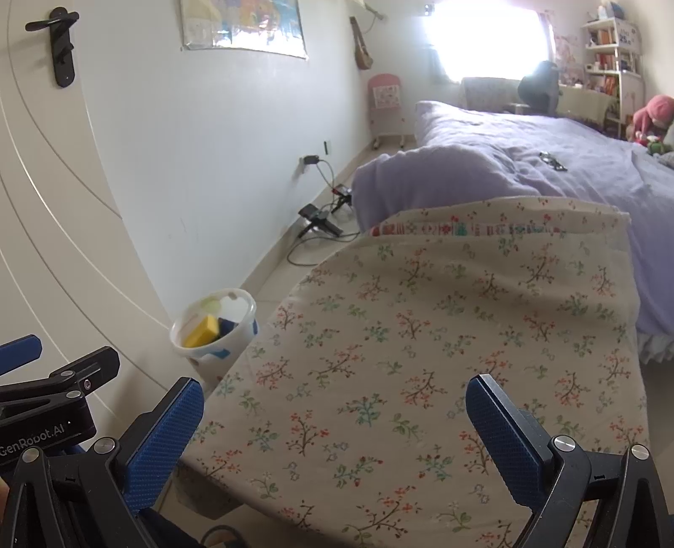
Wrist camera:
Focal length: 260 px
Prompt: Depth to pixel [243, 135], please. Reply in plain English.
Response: Around 952 mm.

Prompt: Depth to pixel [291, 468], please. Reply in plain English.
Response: Around 269 mm.

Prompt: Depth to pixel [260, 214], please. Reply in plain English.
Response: Around 1121 mm.

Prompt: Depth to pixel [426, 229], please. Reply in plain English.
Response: Around 445 mm.

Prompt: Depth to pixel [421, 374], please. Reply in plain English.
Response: Around 362 mm.

